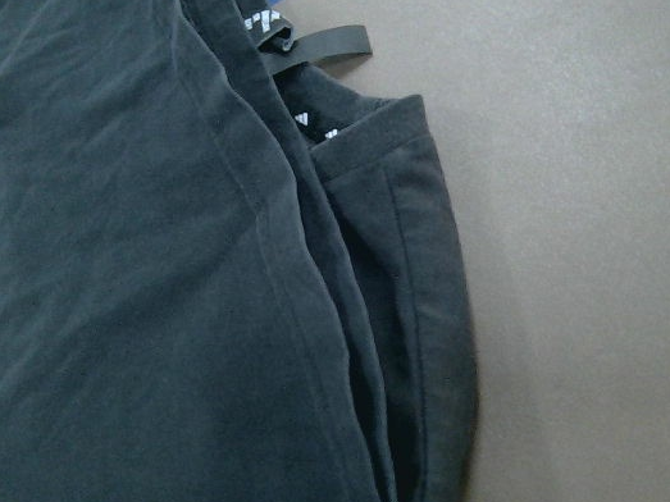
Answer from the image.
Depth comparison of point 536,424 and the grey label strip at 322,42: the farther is the grey label strip at 322,42.
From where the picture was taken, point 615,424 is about 15.1 cm away.
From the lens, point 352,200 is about 19.7 cm away.
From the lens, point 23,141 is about 27.8 cm away.
